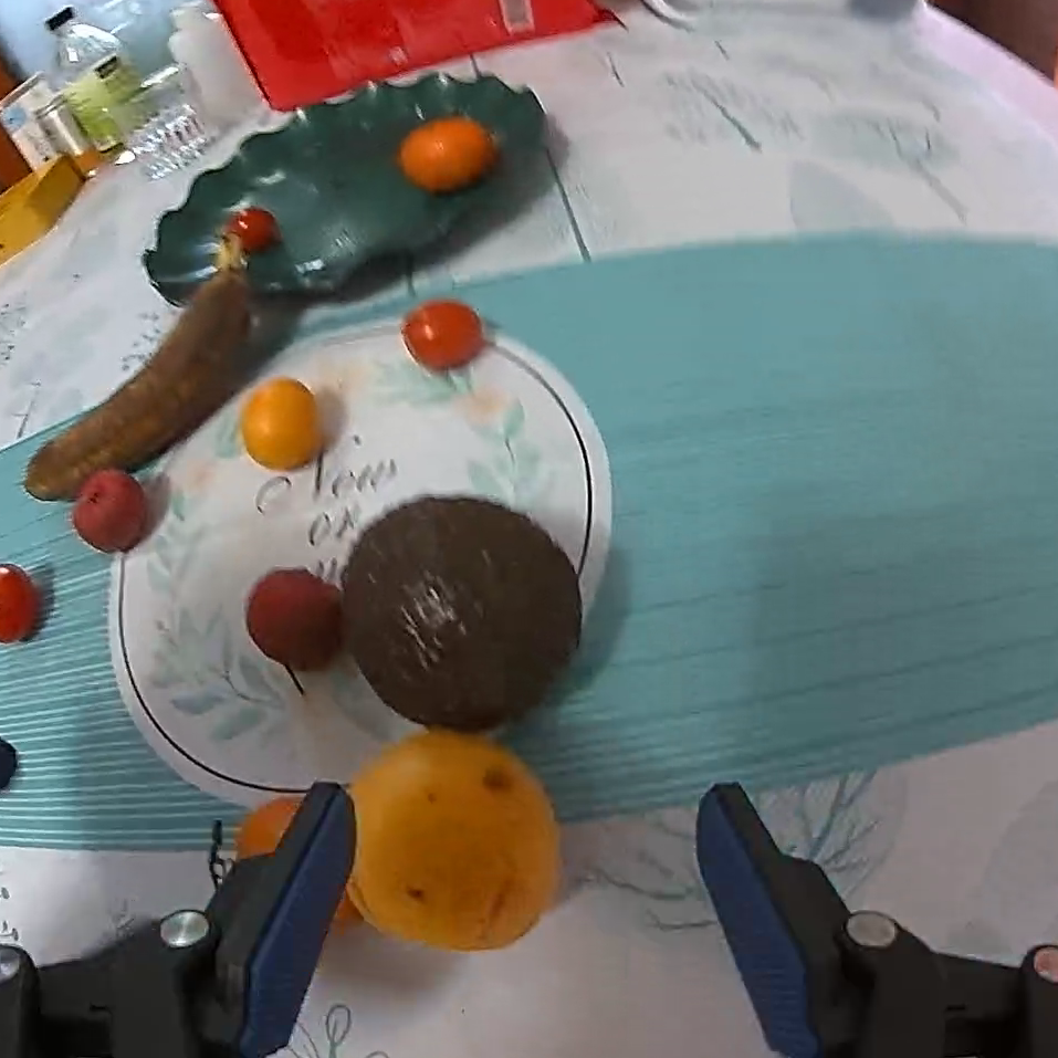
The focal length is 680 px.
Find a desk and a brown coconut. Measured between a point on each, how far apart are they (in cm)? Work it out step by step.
Desk: at (1023, 852), depth: about 15.1 cm
Brown coconut: at (463, 610), depth: about 15.7 cm
Gap in the image plane: about 17.7 cm
Depth gap = 15.7 - 15.1 = 0.6 cm
Straight-line distance = sqrt(gap in the image plane^2 + depth gap^2) = sqrt(17.7^2 + 0.6^2) = 17.7 cm
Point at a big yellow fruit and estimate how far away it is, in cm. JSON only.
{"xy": [459, 840], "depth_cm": 13.9}
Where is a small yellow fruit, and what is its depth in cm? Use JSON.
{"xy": [282, 425], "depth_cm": 23.0}
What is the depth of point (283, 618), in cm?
19.3
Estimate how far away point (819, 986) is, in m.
0.062
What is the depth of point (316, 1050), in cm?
16.6
